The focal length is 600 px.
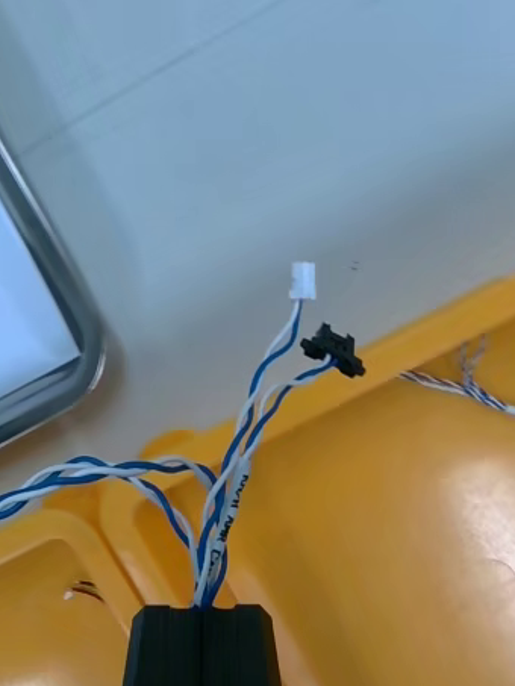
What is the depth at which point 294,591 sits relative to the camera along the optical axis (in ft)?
1.155

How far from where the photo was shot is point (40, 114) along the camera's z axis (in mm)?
309

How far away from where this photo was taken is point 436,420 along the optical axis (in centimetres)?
33.6

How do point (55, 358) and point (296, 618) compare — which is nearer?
point (55, 358)

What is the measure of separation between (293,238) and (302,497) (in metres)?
0.145

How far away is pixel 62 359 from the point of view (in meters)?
0.326

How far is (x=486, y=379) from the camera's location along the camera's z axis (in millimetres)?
332

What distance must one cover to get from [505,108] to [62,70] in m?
0.230

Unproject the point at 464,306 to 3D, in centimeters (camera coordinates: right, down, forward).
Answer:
(8.7, -1.6, 26.2)

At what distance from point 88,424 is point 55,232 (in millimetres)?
110

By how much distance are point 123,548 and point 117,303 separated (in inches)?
5.07

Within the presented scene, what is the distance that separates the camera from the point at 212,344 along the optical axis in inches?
13.01

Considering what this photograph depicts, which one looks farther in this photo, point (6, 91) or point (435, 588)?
point (435, 588)

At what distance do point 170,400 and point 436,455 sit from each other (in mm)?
150

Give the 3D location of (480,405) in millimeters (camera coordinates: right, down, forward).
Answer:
(120, 34, 334)

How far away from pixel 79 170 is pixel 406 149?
0.173 m

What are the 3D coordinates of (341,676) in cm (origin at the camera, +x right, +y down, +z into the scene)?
(4.9, 19.8, 36.1)

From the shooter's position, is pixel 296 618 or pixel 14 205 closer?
pixel 14 205

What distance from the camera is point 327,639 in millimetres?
357

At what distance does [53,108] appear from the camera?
308 millimetres

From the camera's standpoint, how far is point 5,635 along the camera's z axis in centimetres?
35.6
